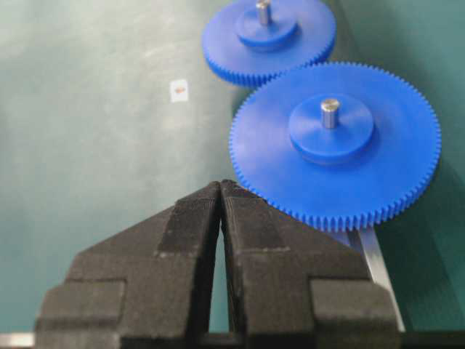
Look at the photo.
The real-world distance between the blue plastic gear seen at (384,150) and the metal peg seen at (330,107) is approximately forty-nine millimetres.
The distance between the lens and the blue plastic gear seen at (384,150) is three hundred twenty-four millimetres.
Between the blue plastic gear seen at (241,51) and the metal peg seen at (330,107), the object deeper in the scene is the blue plastic gear.
